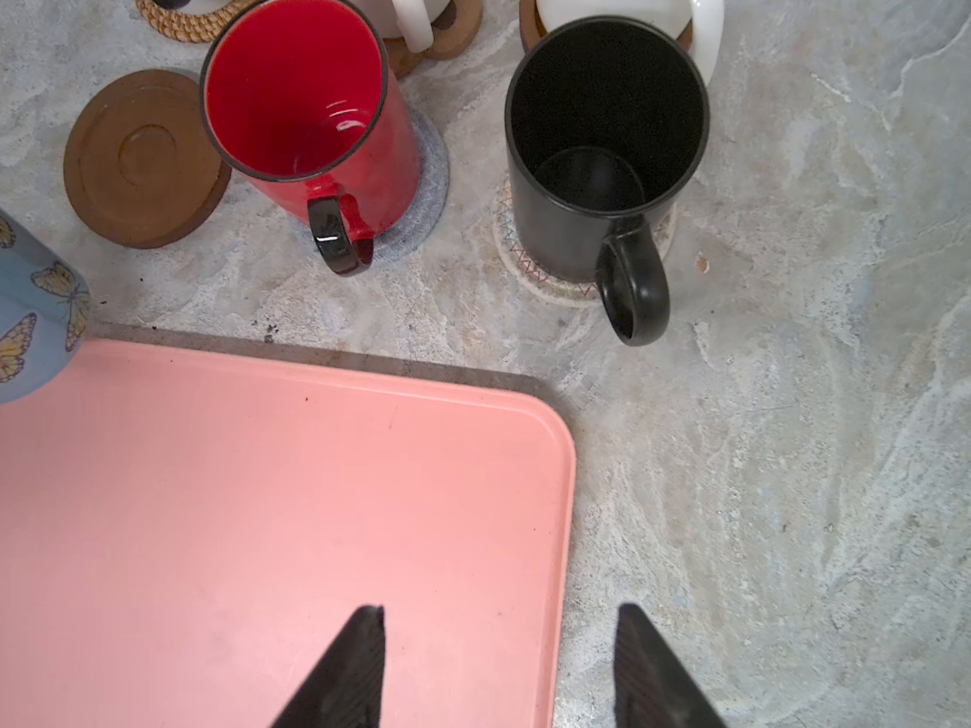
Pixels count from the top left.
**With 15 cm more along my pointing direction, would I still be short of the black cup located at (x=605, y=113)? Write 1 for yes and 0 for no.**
1

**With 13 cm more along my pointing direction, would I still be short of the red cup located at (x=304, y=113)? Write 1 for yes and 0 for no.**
1

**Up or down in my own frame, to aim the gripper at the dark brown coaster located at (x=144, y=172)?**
up

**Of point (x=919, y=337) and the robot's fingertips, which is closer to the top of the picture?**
point (x=919, y=337)

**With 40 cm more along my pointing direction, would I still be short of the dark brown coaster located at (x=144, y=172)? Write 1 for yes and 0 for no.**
0

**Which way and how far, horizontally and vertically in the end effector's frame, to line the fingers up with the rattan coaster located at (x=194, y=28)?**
19.3 cm left, then 11.4 cm up

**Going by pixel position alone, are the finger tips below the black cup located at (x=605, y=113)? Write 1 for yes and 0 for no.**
1

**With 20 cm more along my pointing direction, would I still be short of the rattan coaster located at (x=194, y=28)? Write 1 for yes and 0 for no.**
1

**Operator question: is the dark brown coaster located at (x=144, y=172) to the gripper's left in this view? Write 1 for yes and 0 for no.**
1

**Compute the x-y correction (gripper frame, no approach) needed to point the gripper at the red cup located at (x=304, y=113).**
10.4 cm left, then 6.8 cm up

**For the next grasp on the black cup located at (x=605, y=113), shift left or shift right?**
right

